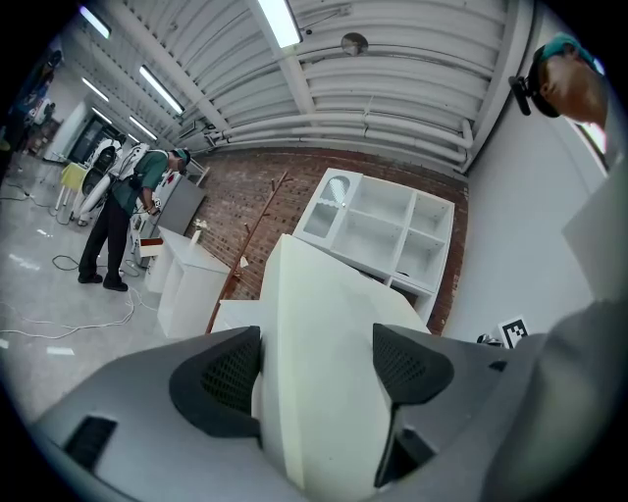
can see the board: YES
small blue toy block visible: NO
distant one of pixel (189,271), pixel (320,145): Pixel (320,145)
